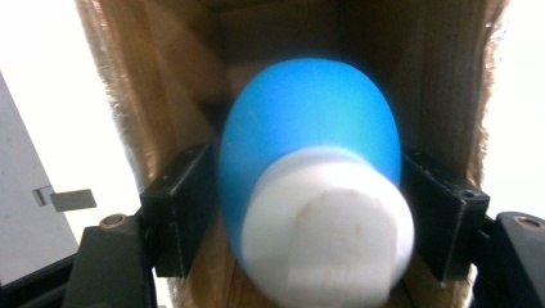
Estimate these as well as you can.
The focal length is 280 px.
Question: What's the range from the camera to the surface at (274, 60)?
1) 6.0 cm
2) 11.6 cm
3) 22.5 cm
4) 43.6 cm
Answer: 3

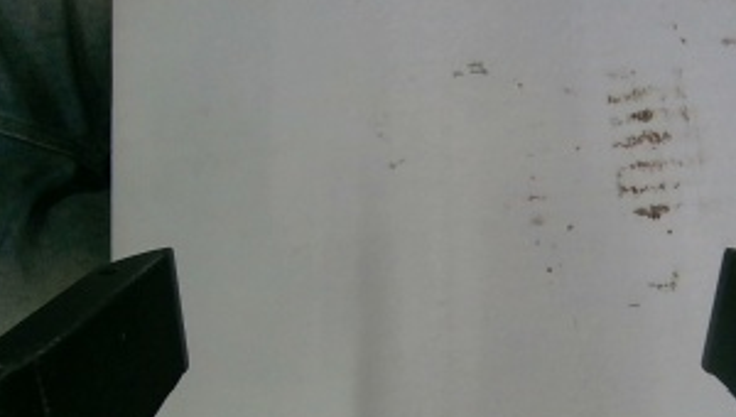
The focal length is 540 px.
Question: What's the range from the camera to the stained white desk located at (425, 187)?
1) 23.6 cm
2) 48.2 cm
Answer: 1

